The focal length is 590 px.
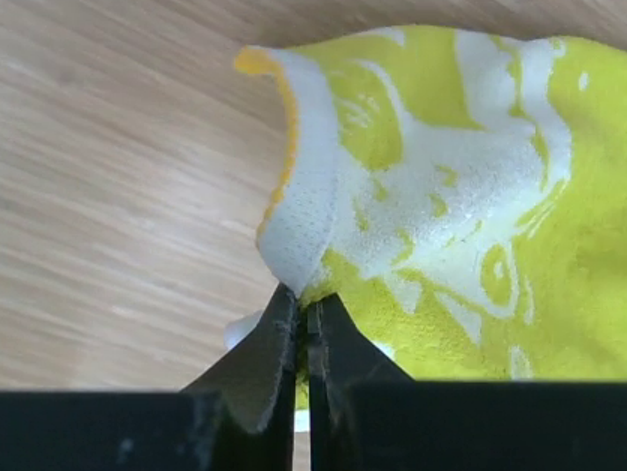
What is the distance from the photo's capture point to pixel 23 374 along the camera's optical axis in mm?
317

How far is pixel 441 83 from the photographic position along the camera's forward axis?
253mm

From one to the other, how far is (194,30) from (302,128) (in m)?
0.131

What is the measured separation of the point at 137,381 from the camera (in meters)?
0.332

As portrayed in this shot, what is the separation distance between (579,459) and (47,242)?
29.9 cm

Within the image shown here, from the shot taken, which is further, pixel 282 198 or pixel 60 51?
pixel 60 51

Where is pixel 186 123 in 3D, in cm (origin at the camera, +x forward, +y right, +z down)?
(28.4, -6.1, -5.4)

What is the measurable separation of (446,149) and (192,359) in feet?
0.621

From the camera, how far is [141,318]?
31.8 cm

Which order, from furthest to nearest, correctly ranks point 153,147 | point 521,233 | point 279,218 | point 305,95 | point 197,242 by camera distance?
point 197,242 > point 153,147 > point 521,233 > point 305,95 > point 279,218

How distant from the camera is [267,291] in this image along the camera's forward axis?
32.7 cm

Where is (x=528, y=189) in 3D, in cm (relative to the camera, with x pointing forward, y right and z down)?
(24.4, 9.0, -1.9)

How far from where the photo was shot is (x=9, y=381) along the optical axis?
317 mm

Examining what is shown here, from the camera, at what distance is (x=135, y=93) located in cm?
27.4

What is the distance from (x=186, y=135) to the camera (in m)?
0.286

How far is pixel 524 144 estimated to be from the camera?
0.253m

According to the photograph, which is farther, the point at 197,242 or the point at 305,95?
the point at 197,242

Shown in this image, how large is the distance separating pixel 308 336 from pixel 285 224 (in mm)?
42

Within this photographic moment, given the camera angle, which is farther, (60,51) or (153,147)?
(153,147)

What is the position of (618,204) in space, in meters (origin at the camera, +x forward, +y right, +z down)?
(0.308, 0.162, -0.016)

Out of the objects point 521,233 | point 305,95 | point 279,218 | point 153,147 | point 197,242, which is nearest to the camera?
point 279,218

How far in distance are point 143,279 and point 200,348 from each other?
0.172 ft

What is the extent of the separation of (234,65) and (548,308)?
0.595ft
